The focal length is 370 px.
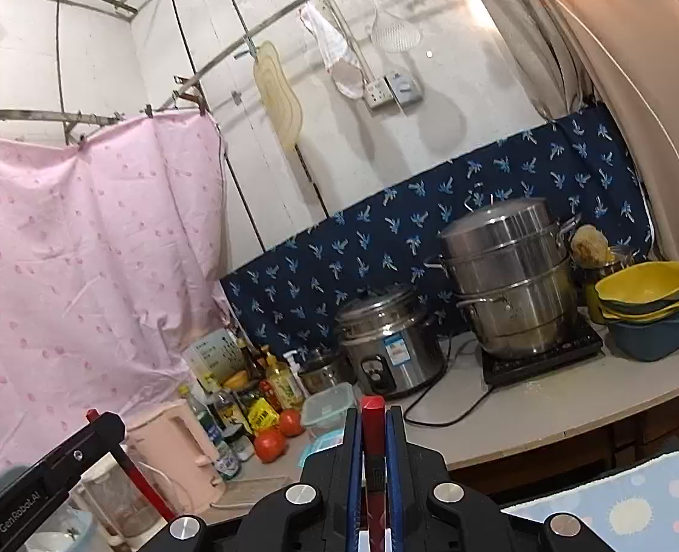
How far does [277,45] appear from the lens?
124.8cm

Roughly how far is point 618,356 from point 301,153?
1.161 m

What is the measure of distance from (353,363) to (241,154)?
0.916 meters

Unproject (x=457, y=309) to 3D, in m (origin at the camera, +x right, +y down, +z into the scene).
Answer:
(0.367, 0.099, 1.131)

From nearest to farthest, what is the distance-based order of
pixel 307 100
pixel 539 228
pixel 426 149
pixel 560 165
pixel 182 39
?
pixel 539 228
pixel 560 165
pixel 426 149
pixel 307 100
pixel 182 39

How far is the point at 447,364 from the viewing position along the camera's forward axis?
0.980m

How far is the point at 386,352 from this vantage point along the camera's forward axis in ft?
2.954

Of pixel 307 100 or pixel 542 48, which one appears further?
pixel 307 100

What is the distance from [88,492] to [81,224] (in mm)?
725

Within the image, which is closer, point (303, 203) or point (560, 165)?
point (560, 165)

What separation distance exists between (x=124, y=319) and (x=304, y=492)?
3.492 ft

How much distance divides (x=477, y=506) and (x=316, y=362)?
115.7cm

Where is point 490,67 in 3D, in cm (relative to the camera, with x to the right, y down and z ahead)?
(47.9, -72.0, 105.2)

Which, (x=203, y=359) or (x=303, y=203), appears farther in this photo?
(x=303, y=203)

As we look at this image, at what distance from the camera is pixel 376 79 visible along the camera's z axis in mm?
1140

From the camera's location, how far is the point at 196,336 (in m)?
1.233

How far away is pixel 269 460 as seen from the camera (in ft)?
2.824

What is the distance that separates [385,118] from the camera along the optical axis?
1192mm

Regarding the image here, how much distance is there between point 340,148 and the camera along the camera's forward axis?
1256mm

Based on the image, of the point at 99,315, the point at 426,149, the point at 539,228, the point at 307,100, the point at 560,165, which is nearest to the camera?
the point at 539,228

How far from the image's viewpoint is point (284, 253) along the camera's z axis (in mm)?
1267

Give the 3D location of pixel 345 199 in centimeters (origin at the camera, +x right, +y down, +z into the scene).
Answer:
(1.9, -26.5, 128.1)

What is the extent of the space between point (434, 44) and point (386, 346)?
101.7 cm
